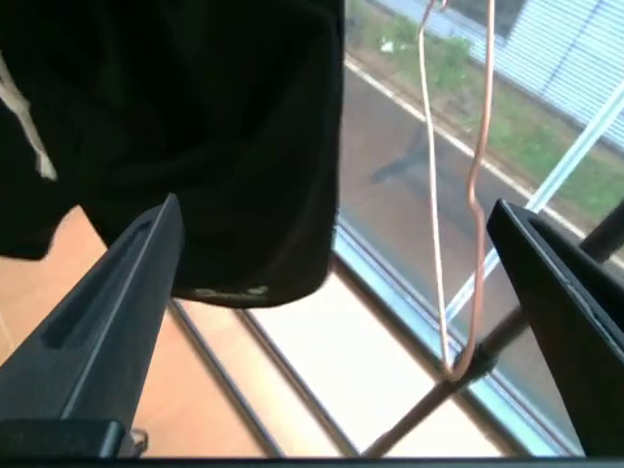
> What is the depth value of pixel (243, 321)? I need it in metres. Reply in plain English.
About 1.279 meters from the camera.
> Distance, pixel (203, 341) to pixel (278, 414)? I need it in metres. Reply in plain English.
0.300 meters
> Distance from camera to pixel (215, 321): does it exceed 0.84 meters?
yes
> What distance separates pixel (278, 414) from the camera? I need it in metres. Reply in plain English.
Somewhere near 1.115 meters.
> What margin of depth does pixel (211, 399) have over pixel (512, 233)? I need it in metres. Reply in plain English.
Depth difference is 0.977 meters.
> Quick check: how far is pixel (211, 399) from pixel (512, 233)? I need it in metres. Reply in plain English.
That's roughly 1.125 meters.
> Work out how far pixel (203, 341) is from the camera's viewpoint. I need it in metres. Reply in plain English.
About 1.219 meters.
